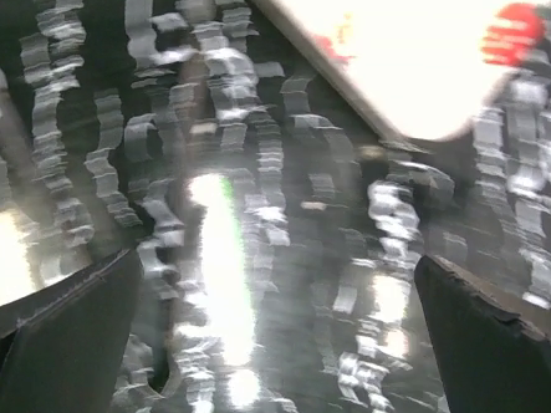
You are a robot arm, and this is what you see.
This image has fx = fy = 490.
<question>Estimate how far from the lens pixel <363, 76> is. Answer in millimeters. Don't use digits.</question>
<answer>three hundred thirty-eight millimetres</answer>
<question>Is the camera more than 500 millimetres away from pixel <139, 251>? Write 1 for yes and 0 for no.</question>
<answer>0</answer>
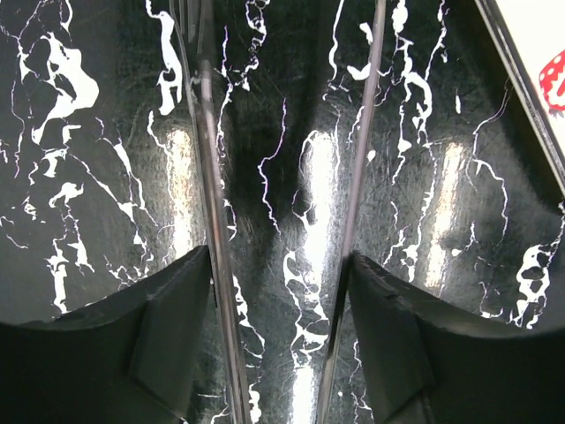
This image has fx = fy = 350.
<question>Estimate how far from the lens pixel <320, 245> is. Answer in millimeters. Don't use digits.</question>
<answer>two hundred twenty-two millimetres</answer>
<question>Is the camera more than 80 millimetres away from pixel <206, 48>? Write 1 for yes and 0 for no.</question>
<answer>1</answer>
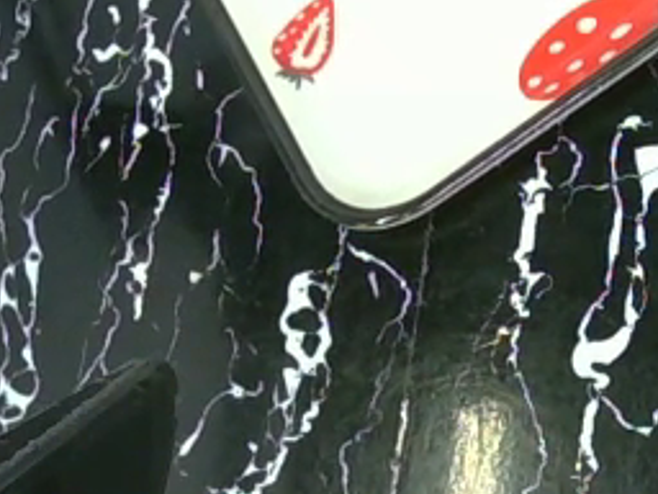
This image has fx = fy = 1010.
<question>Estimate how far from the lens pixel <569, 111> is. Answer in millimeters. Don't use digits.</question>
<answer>three hundred eighty-six millimetres</answer>
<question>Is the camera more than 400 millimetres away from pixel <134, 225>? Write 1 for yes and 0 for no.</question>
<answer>1</answer>
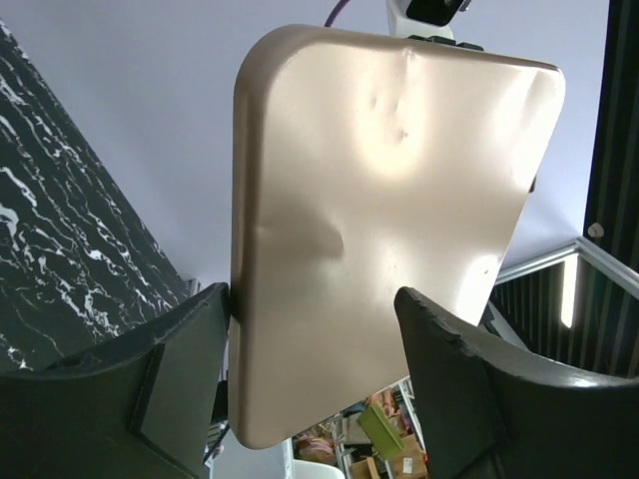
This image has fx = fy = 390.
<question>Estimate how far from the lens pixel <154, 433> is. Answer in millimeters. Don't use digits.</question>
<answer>seventy-seven millimetres</answer>
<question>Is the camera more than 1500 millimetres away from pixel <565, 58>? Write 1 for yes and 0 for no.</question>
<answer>0</answer>
